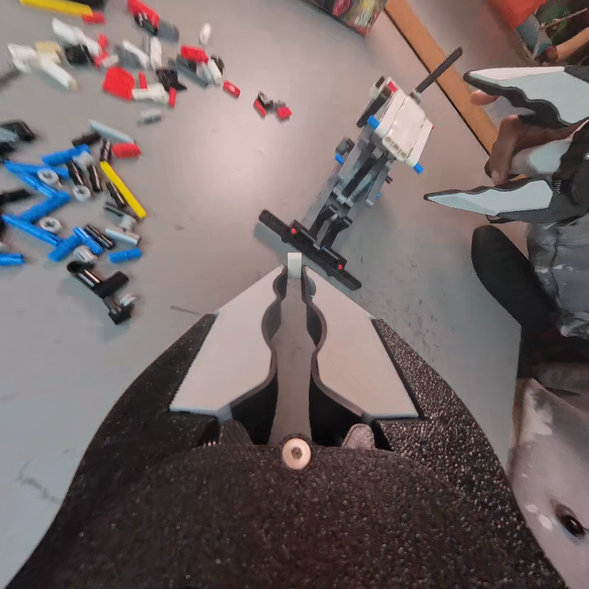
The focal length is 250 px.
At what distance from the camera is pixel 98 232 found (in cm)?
13.6

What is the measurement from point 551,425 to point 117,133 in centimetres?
48.7

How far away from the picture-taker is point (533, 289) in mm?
387

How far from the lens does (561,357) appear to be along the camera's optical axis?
1.196 ft

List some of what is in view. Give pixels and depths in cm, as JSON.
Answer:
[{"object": "small white beam", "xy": [294, 264], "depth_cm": 14.1}, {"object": "grey table", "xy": [223, 178], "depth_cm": 19.3}, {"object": "part-built Lego chassis", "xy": [398, 133], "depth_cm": 17.8}]

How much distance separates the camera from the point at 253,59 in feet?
0.842

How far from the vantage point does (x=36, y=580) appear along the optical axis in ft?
0.130

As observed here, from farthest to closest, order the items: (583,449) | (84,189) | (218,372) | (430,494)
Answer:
1. (583,449)
2. (84,189)
3. (218,372)
4. (430,494)

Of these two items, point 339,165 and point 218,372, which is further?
point 339,165

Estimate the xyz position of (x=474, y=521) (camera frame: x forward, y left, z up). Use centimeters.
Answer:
(4.3, -3.1, -3.9)

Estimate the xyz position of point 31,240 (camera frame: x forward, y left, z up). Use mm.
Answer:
(124, 133, 27)

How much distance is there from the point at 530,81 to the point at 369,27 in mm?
349

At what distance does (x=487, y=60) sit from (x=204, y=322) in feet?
3.587

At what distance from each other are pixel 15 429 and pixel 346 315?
0.476 feet

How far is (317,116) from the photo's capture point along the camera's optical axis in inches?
11.04

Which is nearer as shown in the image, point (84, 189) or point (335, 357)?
point (335, 357)

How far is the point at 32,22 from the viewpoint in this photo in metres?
0.159

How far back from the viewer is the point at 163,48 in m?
0.204
